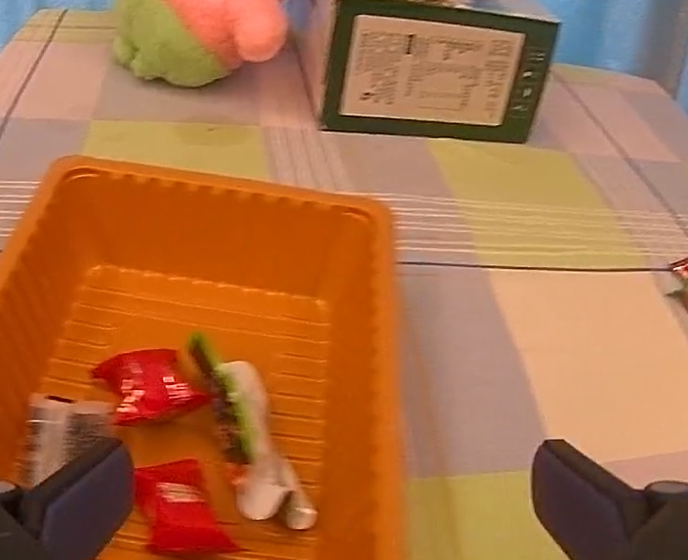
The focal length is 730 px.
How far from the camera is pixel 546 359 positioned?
1.516 ft

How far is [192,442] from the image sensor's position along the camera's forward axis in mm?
365

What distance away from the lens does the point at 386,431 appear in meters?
0.32

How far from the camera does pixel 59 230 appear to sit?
1.336 ft

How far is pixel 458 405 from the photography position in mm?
421

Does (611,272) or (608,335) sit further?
(611,272)

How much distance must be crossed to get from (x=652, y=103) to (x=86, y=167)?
69.4cm

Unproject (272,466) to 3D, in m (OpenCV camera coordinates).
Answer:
(-0.034, 0.089, 0.338)

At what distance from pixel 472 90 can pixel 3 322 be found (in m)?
0.45

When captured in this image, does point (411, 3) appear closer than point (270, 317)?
No

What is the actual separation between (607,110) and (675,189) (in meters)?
0.16

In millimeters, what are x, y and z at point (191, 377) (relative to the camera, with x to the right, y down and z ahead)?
(-86, 55, 403)

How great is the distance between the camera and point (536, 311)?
0.49 meters

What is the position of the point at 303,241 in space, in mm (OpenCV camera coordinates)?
(-25, -24, 450)

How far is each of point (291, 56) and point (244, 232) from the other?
350 millimetres

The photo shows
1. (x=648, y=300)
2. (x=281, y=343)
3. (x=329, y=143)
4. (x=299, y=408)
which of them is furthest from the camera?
(x=329, y=143)

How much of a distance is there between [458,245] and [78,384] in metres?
0.29

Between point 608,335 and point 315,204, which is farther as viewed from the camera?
point 608,335

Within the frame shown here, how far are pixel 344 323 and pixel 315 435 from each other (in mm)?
70

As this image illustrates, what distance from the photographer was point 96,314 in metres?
0.42

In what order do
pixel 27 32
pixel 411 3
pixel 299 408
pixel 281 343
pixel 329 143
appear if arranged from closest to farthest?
pixel 299 408, pixel 281 343, pixel 411 3, pixel 329 143, pixel 27 32

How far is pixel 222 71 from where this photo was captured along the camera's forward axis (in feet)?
2.10

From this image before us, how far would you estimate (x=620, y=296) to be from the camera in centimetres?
52.4
